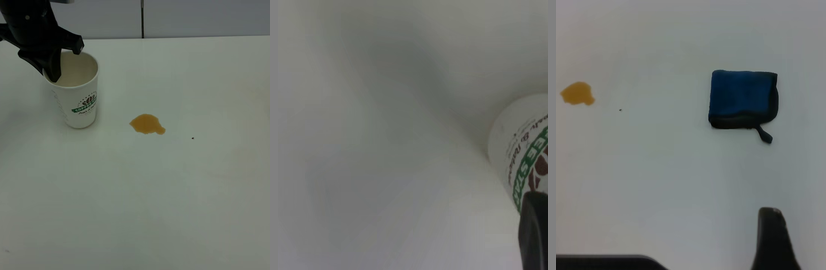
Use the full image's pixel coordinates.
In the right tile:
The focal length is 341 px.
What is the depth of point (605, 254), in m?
0.47
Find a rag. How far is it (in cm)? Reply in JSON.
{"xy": [743, 98], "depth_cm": 56.6}
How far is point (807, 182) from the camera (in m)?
0.51
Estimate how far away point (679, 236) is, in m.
0.47
